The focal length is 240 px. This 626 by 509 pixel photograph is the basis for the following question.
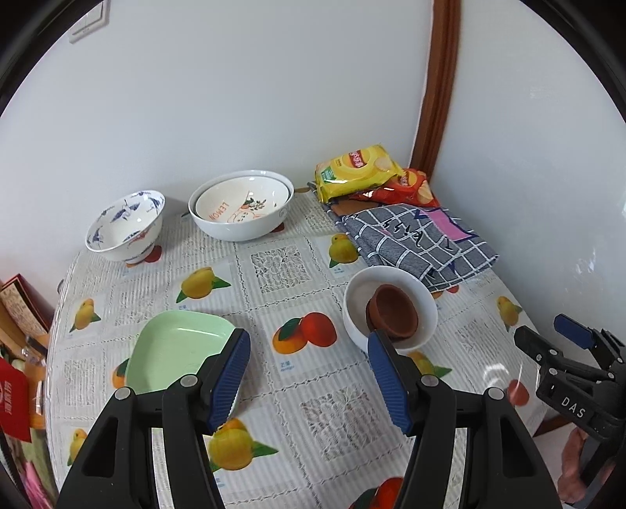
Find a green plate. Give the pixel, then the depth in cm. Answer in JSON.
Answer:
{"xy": [171, 350], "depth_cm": 25.6}

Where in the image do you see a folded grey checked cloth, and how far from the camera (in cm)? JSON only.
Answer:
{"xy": [423, 243], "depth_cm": 39.7}

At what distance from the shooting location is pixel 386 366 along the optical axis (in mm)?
89

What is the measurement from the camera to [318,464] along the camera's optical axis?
0.196 meters

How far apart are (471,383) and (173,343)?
40.3 cm

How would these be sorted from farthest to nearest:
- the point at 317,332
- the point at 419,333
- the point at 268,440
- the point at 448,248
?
the point at 448,248 → the point at 317,332 → the point at 419,333 → the point at 268,440

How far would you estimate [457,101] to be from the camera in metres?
0.425

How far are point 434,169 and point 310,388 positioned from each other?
2.218 ft

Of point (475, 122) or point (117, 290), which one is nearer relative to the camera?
point (117, 290)

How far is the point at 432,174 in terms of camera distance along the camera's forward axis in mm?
619

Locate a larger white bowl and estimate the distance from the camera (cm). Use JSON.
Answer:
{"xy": [243, 206], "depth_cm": 46.9}

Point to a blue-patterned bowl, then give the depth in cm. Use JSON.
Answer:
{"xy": [125, 225], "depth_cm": 39.1}

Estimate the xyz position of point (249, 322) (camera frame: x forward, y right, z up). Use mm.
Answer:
(311, -80, -66)

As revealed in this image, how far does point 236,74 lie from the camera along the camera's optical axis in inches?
12.96

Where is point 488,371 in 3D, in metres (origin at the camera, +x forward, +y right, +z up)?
(0.261, 0.264, -0.147)

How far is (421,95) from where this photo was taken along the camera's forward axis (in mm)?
477

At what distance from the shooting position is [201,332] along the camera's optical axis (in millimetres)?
275

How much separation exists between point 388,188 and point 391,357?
1.519 feet

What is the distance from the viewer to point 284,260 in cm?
38.5

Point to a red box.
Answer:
(15,391)

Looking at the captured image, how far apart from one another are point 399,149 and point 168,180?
1.978 feet

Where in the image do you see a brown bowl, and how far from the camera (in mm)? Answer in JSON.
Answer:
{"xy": [392, 311], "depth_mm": 281}

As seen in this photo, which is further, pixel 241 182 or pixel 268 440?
pixel 241 182
